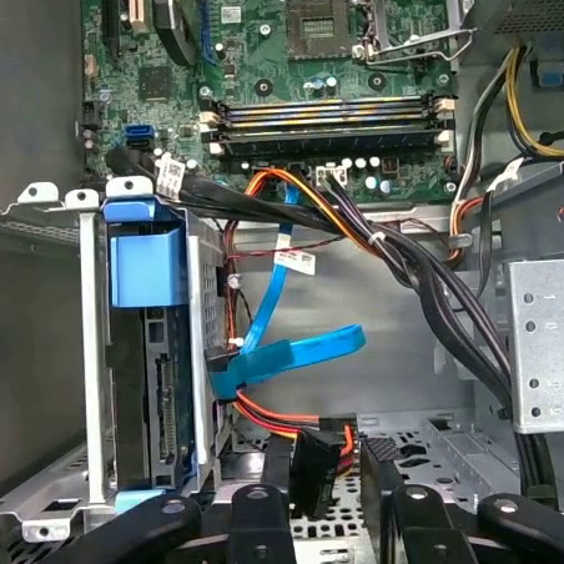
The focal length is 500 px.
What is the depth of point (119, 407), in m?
0.184
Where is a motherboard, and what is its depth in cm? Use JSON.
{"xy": [237, 70], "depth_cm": 32.7}
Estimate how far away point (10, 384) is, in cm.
22.6
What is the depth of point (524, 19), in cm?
28.3
